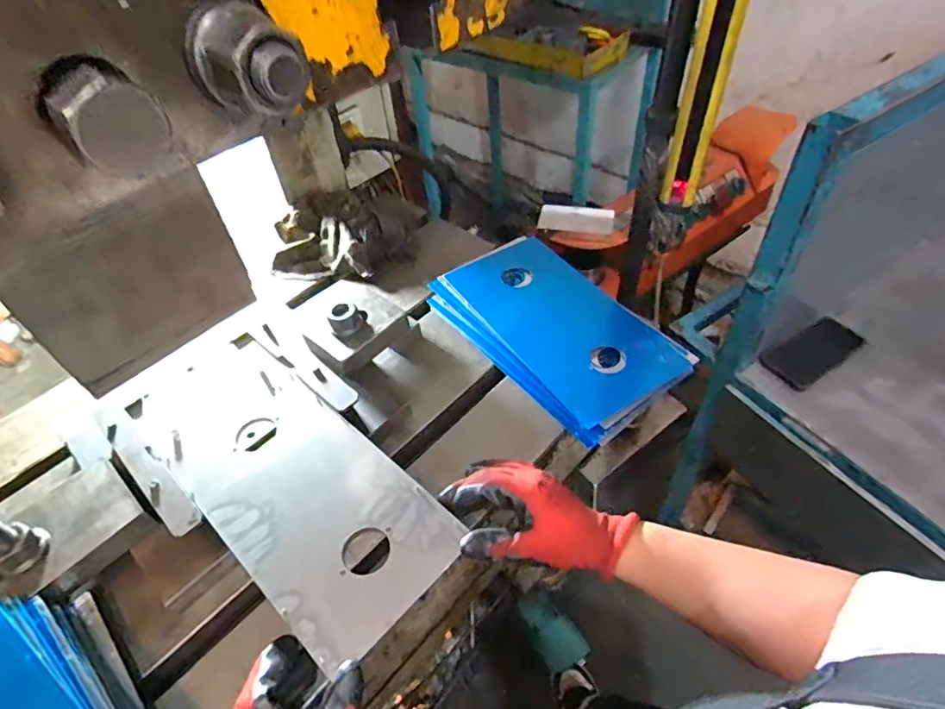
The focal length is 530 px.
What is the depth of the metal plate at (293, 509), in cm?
49.6
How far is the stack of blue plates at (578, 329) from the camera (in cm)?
64.3
